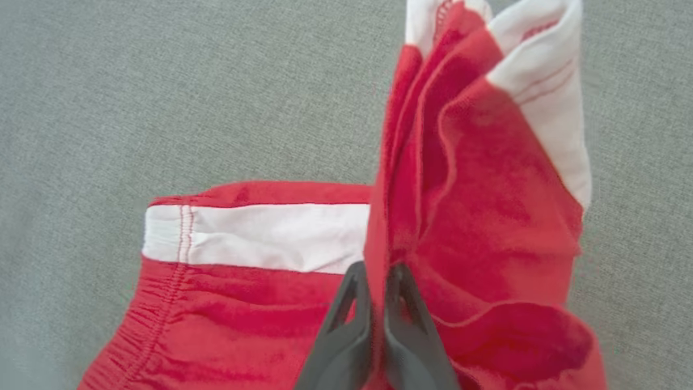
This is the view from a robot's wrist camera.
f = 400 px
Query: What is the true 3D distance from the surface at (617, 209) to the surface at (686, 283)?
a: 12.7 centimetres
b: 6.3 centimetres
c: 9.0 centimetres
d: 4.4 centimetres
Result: d
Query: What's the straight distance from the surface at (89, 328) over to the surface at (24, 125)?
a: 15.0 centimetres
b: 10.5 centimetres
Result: a
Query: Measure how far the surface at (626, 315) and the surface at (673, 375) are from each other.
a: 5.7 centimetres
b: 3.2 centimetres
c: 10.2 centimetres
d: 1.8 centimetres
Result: b
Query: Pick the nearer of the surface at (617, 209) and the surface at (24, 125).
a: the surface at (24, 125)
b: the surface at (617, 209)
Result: b
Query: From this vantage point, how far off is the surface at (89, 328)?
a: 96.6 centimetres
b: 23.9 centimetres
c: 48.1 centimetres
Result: b
